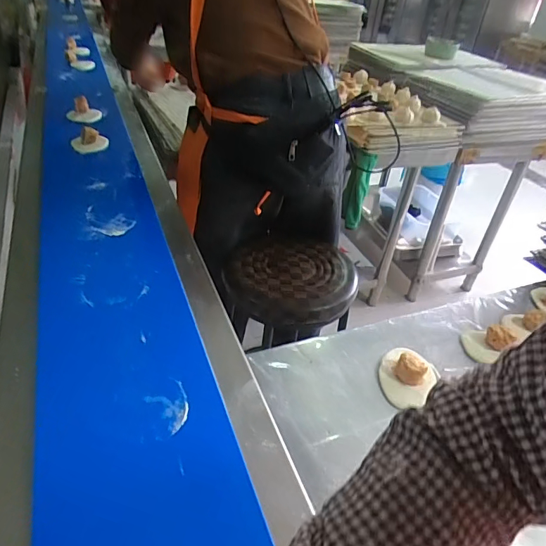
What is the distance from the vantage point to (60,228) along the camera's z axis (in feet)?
2.582

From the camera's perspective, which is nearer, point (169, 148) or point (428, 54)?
point (169, 148)

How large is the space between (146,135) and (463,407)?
113.7 cm

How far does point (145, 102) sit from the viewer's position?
1.394 metres

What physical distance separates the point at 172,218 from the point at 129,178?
0.661 feet

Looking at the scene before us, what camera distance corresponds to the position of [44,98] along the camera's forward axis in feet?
4.568

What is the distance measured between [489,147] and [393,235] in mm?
470

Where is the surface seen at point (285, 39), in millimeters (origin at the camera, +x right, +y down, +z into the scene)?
(26, -493, 935)

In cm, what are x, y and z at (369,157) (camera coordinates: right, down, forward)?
(30.1, -36.3, 139.1)

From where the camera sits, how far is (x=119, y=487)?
17.17 inches

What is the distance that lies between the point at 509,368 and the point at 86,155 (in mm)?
1045

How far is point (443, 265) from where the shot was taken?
6.825 ft

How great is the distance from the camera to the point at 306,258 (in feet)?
3.609

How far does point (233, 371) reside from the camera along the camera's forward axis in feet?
1.850

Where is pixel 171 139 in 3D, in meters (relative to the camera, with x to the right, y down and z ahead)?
(-0.267, -0.350, 1.163)

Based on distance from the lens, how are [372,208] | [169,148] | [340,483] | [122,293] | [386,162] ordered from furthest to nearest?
1. [372,208]
2. [386,162]
3. [169,148]
4. [122,293]
5. [340,483]

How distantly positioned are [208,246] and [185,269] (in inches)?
14.12

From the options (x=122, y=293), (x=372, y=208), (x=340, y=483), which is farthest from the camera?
(x=372, y=208)

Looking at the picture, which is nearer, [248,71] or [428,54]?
[248,71]

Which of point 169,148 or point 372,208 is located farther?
point 372,208

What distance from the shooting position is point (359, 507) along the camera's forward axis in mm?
275

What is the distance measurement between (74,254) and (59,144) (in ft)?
1.650

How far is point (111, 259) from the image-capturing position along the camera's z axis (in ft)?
2.402
